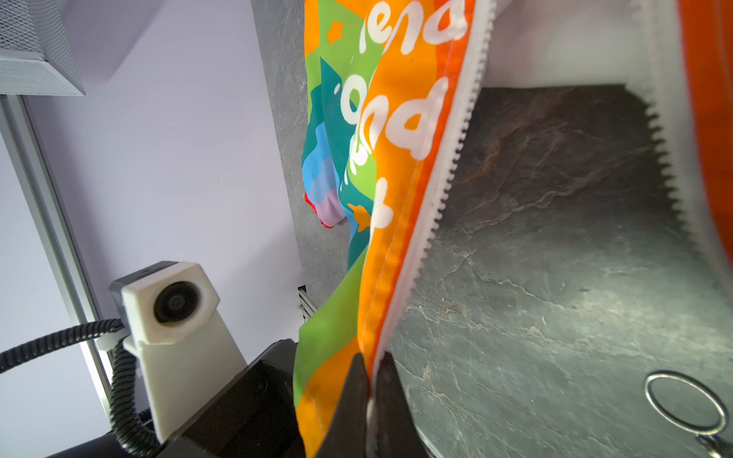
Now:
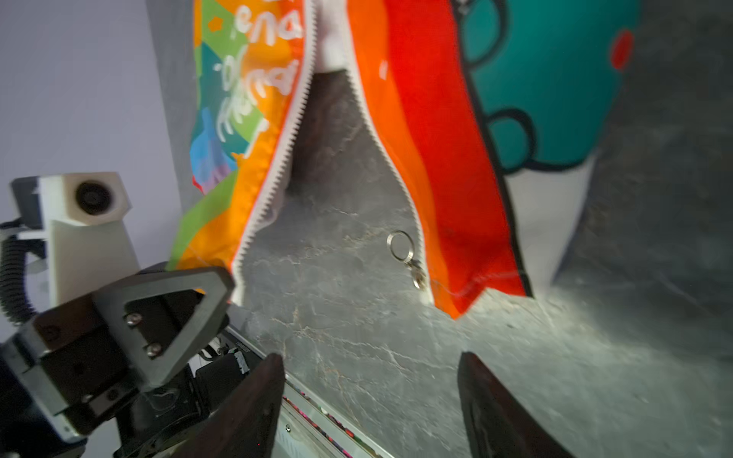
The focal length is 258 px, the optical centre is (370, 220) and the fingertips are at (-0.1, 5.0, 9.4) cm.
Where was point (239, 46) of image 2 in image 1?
[372, 63]
